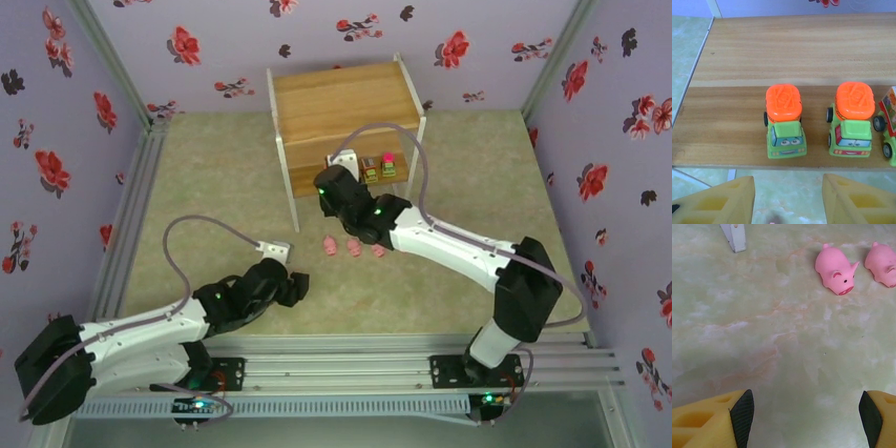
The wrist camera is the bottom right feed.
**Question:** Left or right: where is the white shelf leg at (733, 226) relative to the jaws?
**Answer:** left

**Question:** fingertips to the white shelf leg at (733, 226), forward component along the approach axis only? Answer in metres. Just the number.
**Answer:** 0.113

